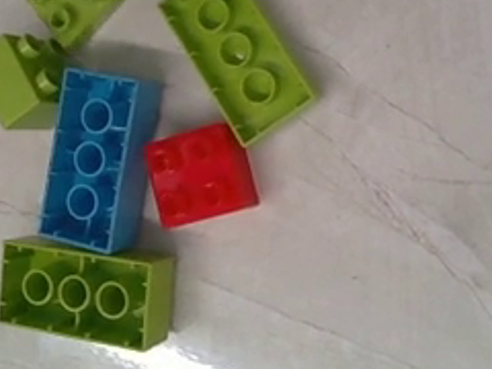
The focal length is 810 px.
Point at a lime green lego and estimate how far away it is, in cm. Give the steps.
Location: (60, 292)
Edge pixels: (0, 284), (171, 305)
Apparent size = sqrt((171 - 0)**2 + (305 - 284)**2) = 172 px
Actual size ~ 6.8 cm
Depth = focal length * actual size / apparent size = 810 * 6.8 / 172 = 32.0 cm
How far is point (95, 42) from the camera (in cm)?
32.4
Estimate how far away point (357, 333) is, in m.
0.28
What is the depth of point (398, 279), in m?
0.28
